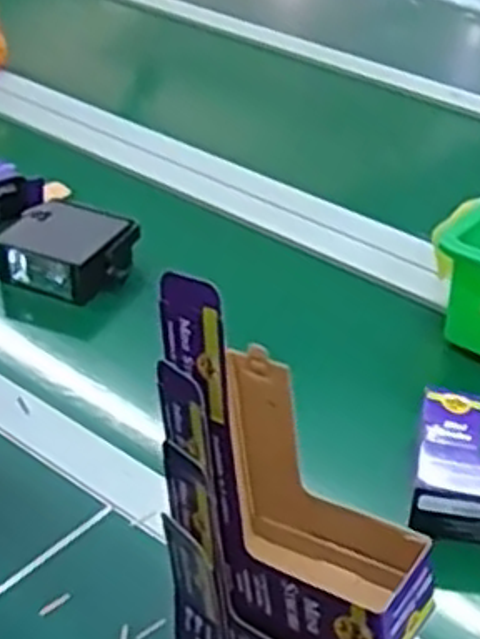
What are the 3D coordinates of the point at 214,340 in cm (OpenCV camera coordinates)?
(-0.9, 0.8, 36.4)

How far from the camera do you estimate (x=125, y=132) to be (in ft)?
3.719

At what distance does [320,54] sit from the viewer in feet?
3.444

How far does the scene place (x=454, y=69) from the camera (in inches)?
56.29

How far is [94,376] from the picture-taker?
2.929 ft

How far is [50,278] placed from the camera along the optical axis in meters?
0.867

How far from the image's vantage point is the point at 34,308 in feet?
2.869

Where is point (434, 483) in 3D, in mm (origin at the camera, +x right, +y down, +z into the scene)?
(119, 101, 597)

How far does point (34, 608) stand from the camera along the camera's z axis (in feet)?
1.833

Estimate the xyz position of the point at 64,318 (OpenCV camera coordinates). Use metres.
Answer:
(-0.151, 0.000, 0.865)

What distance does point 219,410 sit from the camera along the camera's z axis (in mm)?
373

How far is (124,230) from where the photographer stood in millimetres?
856
